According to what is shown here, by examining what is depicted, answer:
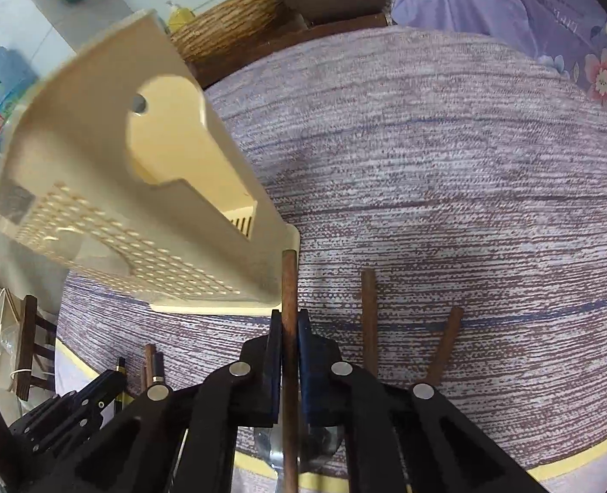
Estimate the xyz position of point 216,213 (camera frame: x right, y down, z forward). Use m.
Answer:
(-0.032, -0.012, 0.094)

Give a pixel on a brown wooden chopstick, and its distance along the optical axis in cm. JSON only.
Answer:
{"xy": [288, 283], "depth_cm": 11.9}

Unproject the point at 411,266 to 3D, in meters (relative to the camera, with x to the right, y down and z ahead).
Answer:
(0.060, 0.011, 0.139)

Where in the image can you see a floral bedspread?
[546,24]

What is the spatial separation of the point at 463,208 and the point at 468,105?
0.118 meters

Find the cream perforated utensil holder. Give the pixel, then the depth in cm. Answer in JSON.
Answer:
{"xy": [124, 230], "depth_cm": 7.2}

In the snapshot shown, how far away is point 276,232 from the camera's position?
14.6cm

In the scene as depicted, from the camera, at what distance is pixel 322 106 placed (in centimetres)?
24.0

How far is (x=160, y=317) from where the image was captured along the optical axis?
0.614 ft

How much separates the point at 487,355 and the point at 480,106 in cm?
20.1

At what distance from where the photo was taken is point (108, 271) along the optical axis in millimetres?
110

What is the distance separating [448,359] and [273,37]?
2.212 ft

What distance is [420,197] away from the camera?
156 millimetres

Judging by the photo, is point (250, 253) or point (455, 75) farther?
point (455, 75)

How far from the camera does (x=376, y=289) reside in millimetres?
141

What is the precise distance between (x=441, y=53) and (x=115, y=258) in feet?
1.218

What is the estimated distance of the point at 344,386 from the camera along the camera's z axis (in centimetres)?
6.9

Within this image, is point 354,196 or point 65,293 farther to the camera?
point 65,293

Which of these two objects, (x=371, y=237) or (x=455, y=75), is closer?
(x=371, y=237)

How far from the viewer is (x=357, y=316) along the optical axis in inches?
5.42
